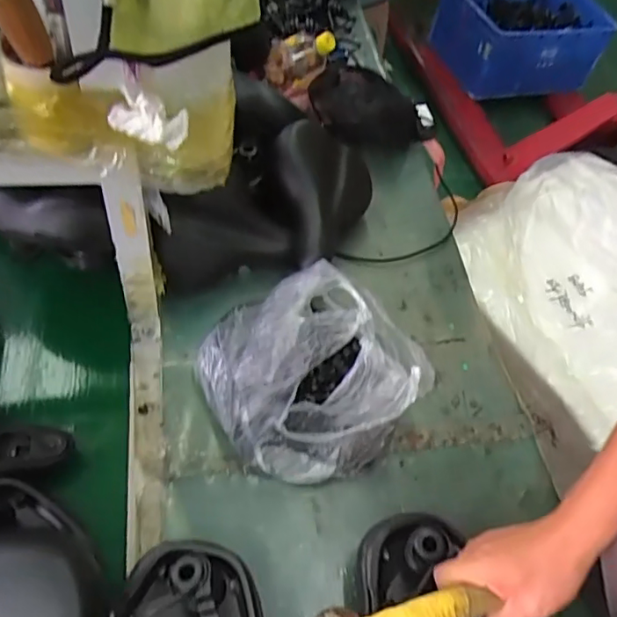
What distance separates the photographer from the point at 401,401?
2.101ft

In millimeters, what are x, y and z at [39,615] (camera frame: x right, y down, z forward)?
(-214, 244, 449)

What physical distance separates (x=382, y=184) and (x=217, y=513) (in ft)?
2.082

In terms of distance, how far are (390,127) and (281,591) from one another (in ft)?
2.644

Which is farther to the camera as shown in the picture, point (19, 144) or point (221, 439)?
point (221, 439)

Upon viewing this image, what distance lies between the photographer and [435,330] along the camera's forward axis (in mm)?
848

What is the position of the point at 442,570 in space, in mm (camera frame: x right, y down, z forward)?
(127, 248, 534)

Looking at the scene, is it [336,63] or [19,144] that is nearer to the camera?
[19,144]

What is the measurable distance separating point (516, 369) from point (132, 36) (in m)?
0.838

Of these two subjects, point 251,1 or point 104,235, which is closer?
point 251,1

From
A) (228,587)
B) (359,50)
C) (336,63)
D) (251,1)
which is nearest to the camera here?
(251,1)

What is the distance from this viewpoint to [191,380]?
76.1 centimetres

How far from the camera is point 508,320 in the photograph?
1.086 meters

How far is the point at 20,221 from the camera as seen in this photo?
0.685 meters

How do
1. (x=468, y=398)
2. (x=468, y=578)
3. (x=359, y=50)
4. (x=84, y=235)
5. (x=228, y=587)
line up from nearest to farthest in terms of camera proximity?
(x=468, y=578), (x=228, y=587), (x=84, y=235), (x=468, y=398), (x=359, y=50)

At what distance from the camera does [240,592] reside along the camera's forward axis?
569 millimetres

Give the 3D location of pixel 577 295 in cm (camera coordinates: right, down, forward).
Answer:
(53.3, -2.5, 111.8)

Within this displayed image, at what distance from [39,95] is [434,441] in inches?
23.68

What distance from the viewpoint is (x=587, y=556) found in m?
0.483

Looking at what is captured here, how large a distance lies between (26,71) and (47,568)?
1.389ft

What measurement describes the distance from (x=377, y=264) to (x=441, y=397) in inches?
9.69

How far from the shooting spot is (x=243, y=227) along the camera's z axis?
827 mm

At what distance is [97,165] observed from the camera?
1.866 ft
